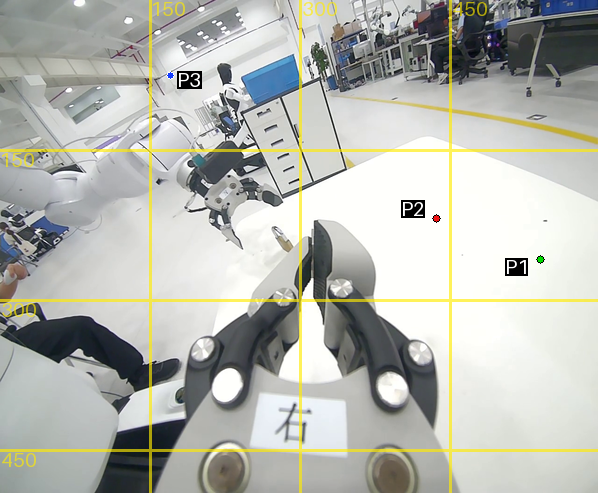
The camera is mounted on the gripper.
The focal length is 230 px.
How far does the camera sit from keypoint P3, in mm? 5357 millimeters
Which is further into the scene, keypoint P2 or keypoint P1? keypoint P2
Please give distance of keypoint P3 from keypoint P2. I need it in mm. 7263 millimeters
